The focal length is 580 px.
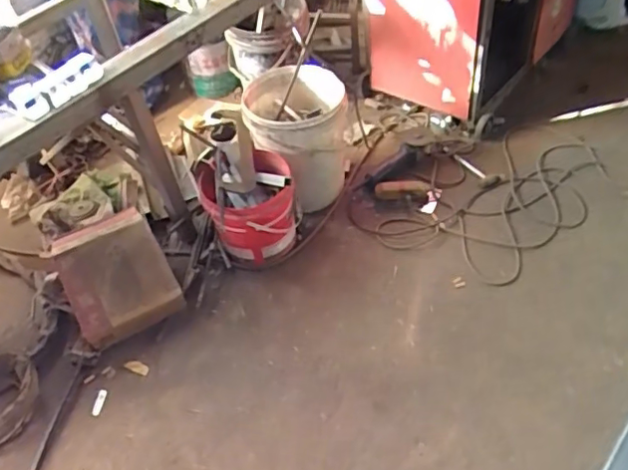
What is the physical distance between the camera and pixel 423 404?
140.3 centimetres

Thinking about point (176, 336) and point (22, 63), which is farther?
point (176, 336)

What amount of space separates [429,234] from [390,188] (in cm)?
22.1

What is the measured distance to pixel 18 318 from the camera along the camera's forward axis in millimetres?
1726

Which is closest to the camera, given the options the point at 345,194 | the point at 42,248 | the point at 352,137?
the point at 42,248

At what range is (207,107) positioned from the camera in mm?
2157

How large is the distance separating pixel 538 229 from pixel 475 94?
0.601m

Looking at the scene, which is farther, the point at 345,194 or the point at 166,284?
the point at 345,194

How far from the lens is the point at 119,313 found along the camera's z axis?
1.546 meters

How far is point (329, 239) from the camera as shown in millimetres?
1809

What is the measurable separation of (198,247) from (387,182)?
0.654 meters

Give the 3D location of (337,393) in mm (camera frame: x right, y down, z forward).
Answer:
(59, 398, 1455)

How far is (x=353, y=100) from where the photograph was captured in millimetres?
2258

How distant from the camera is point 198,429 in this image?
1434 mm

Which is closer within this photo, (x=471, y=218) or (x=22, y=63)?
(x=22, y=63)

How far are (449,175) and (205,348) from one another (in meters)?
0.990

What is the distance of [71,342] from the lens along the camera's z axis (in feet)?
5.194

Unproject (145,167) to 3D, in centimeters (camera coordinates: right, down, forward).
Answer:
(-51.1, -20.4, 175.8)

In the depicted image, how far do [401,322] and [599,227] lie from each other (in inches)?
27.56

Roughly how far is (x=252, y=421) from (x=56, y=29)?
1499 mm

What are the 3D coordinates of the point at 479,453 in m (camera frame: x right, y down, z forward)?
(0.374, 0.494, 1.310)

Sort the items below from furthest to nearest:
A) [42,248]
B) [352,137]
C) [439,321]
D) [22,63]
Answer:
[352,137], [42,248], [439,321], [22,63]

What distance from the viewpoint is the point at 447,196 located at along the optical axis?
75.13 inches
